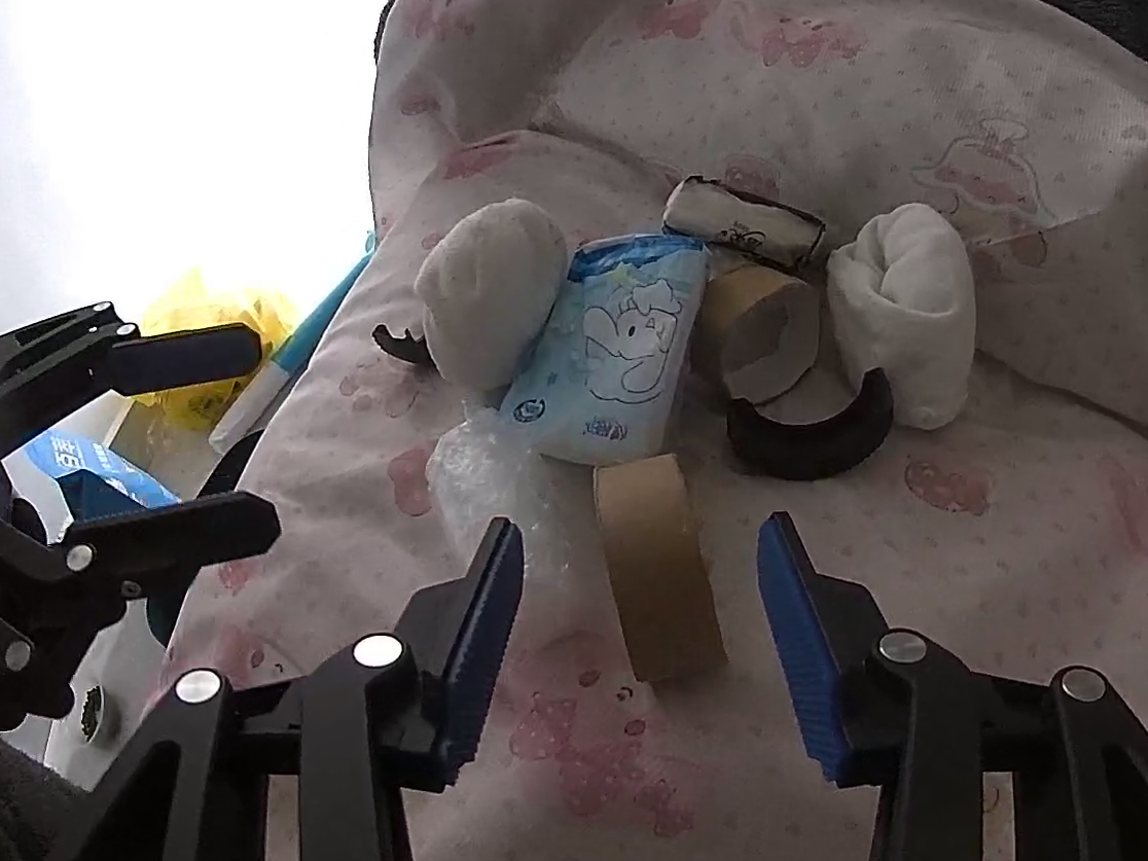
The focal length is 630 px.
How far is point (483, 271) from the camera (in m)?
0.20
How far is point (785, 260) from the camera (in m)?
0.22
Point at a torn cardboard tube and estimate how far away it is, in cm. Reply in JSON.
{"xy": [643, 508], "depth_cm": 13.9}
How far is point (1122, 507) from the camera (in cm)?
15.6
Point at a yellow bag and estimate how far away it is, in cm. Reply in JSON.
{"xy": [186, 305], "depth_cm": 91.4}
